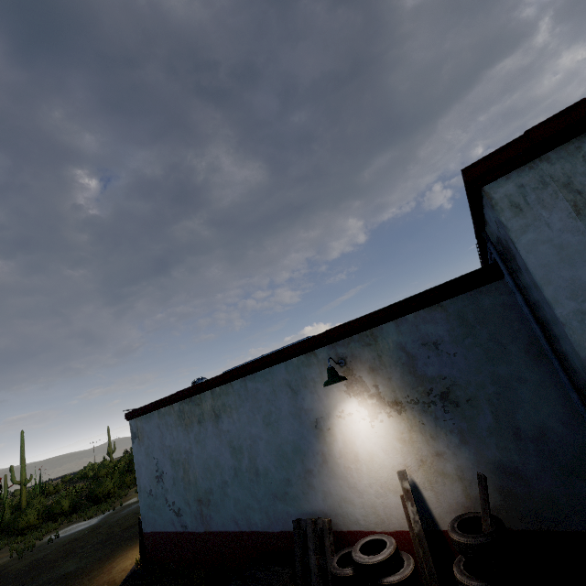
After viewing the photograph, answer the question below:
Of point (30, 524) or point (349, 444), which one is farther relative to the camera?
point (30, 524)

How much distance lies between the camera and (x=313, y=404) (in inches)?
229

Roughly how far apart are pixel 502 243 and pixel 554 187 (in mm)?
926

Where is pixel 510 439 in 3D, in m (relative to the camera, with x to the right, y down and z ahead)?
(3.00, 2.02, 4.05)

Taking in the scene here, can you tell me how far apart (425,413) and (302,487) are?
295 centimetres

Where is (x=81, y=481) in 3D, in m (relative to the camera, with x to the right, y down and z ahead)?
(-39.04, 34.66, 53.97)

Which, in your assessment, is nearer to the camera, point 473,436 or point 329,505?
point 473,436

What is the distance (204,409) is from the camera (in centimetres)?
759

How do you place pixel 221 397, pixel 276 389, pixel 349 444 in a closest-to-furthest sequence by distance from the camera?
pixel 349 444
pixel 276 389
pixel 221 397

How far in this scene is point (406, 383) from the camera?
487 centimetres

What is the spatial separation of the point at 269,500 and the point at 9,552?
21.2 metres

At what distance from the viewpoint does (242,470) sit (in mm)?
6715

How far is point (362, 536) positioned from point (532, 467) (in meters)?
2.99

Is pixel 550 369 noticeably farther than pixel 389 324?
No

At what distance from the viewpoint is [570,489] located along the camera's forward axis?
367cm

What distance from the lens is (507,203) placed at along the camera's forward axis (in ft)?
9.70

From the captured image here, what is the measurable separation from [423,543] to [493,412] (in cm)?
219

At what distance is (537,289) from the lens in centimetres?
291

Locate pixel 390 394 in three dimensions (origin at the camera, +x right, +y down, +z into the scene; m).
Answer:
(1.66, 1.73, 5.00)

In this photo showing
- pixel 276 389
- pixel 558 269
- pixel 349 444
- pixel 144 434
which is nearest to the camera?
pixel 558 269

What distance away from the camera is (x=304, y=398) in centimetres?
594

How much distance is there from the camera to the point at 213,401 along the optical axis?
742 centimetres

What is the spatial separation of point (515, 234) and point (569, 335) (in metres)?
1.03
